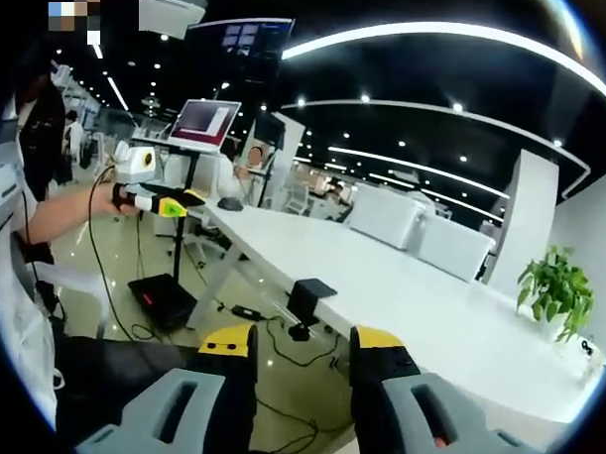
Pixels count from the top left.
The straight-line distance between point (285,393) and the desk at (418,294) is 81 centimeters.
In this image, the depth of the desk at (418,294) is roughly 42 centimeters.
From the lens, point (360,162) is about 487 centimeters away.
Point (329,56) lies at roughly 240 centimeters from the camera.
Relative to the camera, point (227,263) sits at a depth of 92 centimeters.
Seen from the camera, point (285,393) lies at a depth of 77 centimeters.
